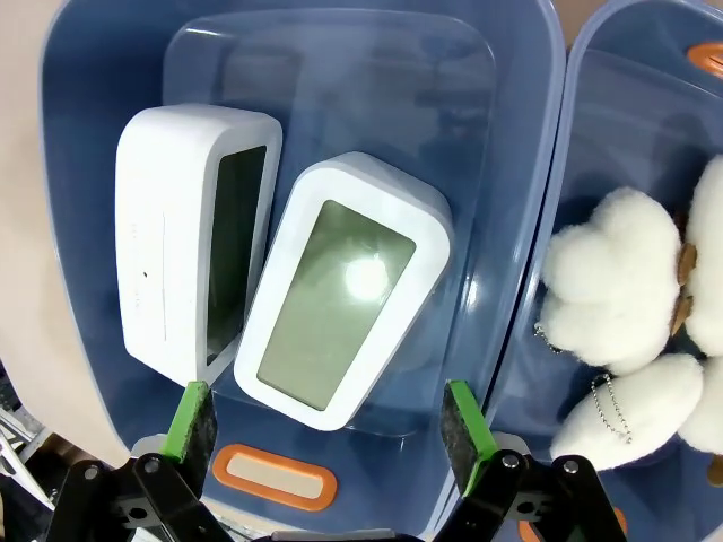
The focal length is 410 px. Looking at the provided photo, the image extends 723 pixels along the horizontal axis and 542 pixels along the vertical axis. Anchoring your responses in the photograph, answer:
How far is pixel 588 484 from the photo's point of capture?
80 millimetres

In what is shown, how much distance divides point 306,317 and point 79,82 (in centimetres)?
16.1

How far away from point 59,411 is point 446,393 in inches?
22.01

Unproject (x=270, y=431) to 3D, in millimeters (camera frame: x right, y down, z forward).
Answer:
(-64, 107, 267)

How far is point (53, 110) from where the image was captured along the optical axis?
0.449 feet

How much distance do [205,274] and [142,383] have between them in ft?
0.418

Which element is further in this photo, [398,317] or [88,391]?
[88,391]

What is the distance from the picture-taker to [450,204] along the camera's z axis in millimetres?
200

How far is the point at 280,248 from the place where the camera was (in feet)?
0.568

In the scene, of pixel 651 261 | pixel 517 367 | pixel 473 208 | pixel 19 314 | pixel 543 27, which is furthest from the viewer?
pixel 19 314

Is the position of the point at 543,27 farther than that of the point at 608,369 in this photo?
No

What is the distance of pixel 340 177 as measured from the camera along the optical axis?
15.5 centimetres

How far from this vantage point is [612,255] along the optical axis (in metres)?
0.144

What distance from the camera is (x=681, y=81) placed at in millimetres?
143

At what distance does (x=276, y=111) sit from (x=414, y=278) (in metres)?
0.115

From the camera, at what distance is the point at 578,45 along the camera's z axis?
3.35 inches

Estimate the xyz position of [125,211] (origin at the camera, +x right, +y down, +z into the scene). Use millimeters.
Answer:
(-101, -29, 154)

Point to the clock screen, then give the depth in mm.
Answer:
[340,299], 178 mm
